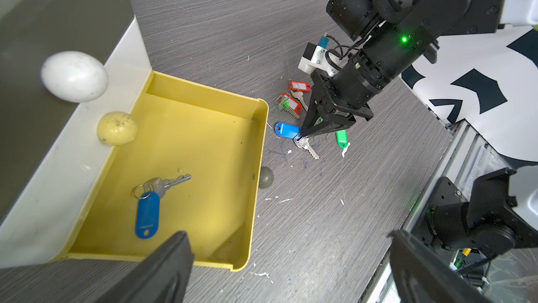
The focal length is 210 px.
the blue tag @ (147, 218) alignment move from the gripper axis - left: 0.166 metres, then down: 0.119 metres
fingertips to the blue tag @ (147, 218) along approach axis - 0.114 metres
